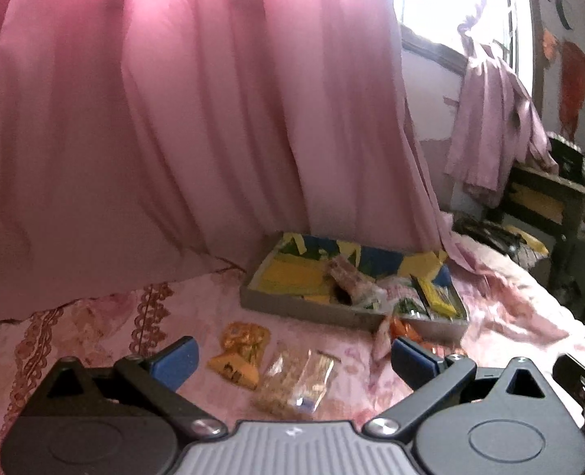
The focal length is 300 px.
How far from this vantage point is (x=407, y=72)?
2.251 ft

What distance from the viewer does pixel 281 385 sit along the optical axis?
0.295 meters

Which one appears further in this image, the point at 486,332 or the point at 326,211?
the point at 326,211

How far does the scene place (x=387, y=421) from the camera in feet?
0.192

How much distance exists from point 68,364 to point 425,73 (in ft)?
3.028

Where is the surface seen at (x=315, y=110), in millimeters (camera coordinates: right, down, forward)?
(42, -236, 524)

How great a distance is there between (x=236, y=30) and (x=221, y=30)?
5.0cm

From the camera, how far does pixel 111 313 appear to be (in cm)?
37.5

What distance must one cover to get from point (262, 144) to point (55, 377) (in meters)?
0.579

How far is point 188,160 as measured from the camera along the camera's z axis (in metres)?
0.494

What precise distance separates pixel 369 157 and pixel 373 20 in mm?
298

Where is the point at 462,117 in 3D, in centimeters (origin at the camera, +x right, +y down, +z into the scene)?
(51.3, -37.9, 76.5)

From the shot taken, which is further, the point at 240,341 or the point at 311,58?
the point at 311,58

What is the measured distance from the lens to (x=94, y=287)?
40.6 cm

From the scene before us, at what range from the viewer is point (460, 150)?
2.601 feet

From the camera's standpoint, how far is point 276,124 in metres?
0.582

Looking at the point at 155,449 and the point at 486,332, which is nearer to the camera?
the point at 155,449

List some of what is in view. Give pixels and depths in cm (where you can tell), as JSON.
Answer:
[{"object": "grey tray", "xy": [293, 309], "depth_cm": 43.4}, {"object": "clear bag", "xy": [297, 380]}, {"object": "bed", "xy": [102, 337], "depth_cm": 33.2}, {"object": "pink curtain", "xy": [163, 118], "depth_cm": 44.3}, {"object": "orange packet", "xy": [240, 356], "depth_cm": 33.3}]
